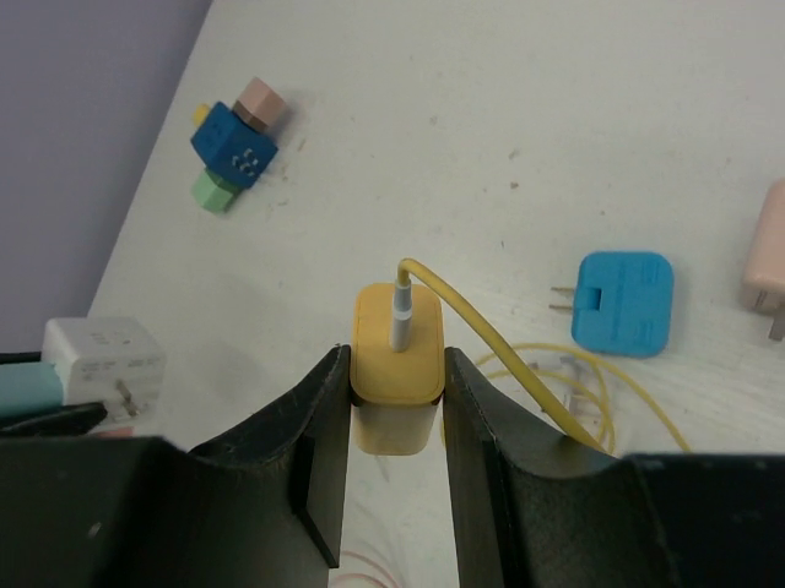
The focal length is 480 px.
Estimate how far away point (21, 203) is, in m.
0.613
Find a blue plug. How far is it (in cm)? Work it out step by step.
Position in the image: (622, 300)
Edge pixels: (618, 354), (627, 253)
Span in the image = sqrt((627 - 618)**2 + (354 - 253)**2) = 101 px
Physical span ~ 6.4 cm
Depth = focal length * physical span / span in the image = 480 * 6.4 / 101 = 30.4 cm
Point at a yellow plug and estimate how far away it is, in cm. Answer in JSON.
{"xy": [396, 386], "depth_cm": 13.4}
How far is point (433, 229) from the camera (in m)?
0.403
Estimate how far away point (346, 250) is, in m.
0.449
